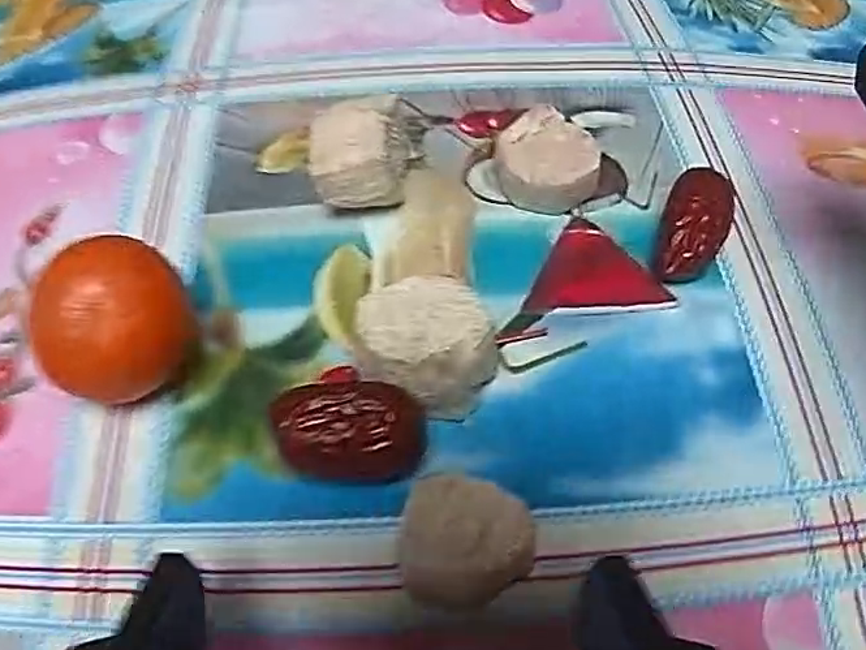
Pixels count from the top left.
> After a horizontal flip of the image, would the small orange at (x=110, y=322) sit on the right side of the dark brown date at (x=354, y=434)?
1. no
2. yes
2
> With the origin at the small orange at (x=110, y=322) and x increasing to the right in the image, is the beige chunk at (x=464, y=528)'s x coordinate negative or positive?
1. positive
2. negative
1
